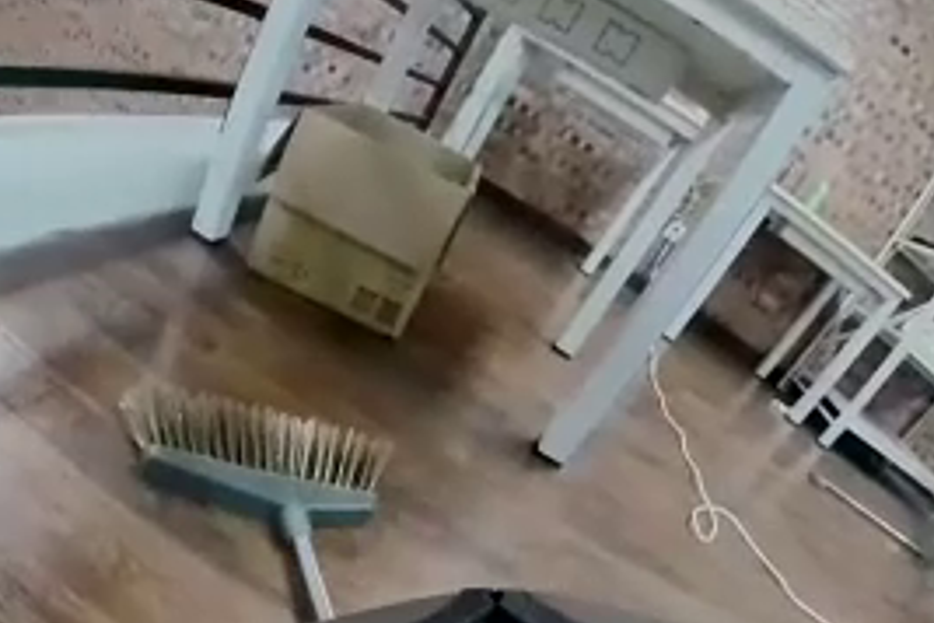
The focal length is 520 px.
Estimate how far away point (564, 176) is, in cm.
201.4
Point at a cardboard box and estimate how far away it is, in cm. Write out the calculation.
Pixel: (355, 218)
Endpoints: (274, 170), (443, 254)
Size in the image = √((443 - 274)² + (254 - 170)²) = 189 px
True size ≈ 26.8 cm
Distance = focal length × true size / size in the image = 520 × 26.8 / 189 = 73.7 cm
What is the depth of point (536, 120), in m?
1.958
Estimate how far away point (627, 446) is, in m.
0.937
